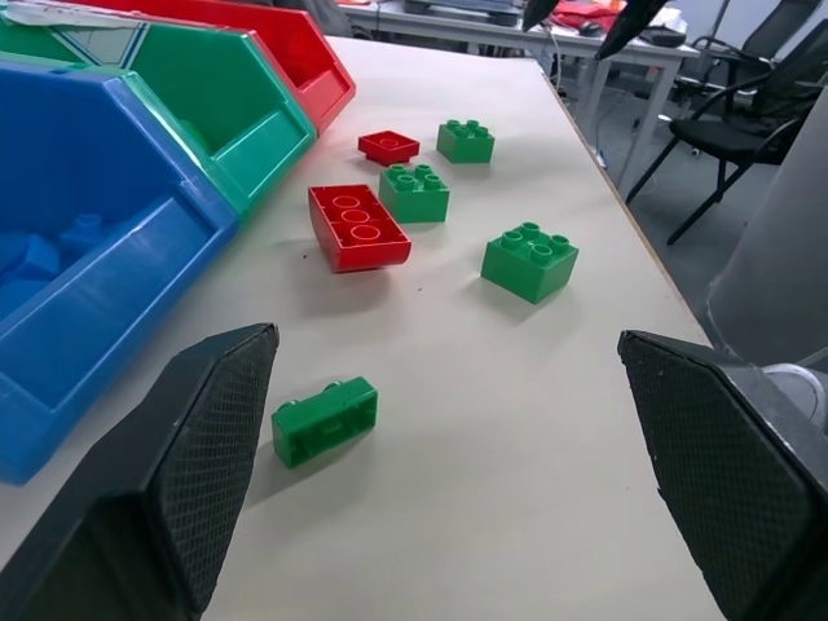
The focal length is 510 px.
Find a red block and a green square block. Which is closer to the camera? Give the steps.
Red block: pixel (357, 233), depth: about 23.2 cm
Green square block: pixel (412, 193), depth: about 27.6 cm
Depths: 23.2 < 27.6
Answer: red block
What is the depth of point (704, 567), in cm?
7.3
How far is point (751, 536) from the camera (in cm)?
6.3
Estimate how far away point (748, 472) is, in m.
0.064
